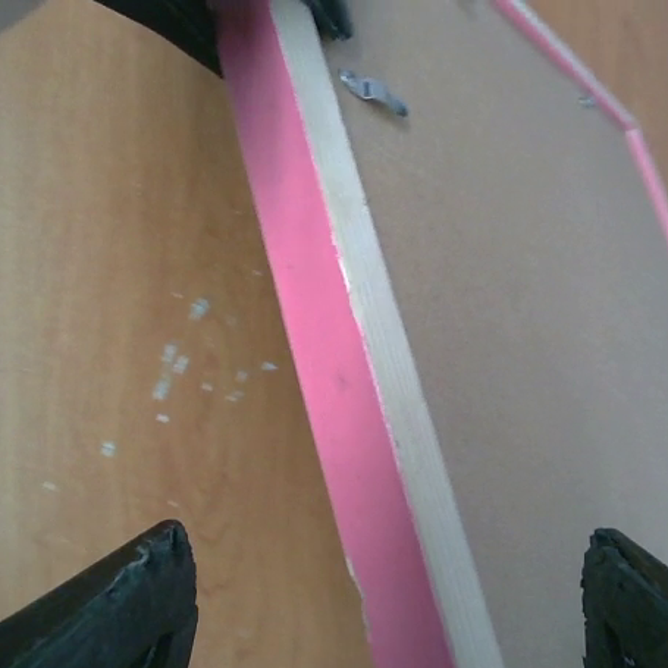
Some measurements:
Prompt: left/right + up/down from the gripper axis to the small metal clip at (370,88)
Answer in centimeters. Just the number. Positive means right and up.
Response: -0.7, 6.4

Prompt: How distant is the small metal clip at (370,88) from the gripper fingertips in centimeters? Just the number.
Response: 12.1

